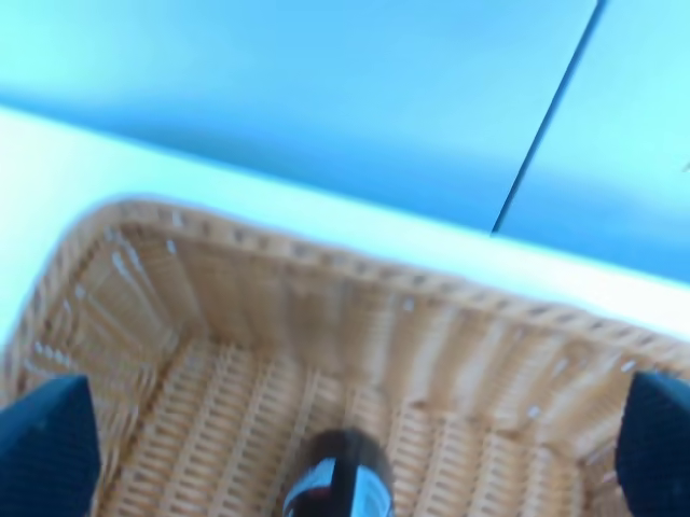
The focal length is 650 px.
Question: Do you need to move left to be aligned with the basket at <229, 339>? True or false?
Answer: true

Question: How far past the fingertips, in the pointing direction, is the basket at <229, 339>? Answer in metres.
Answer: 0.198

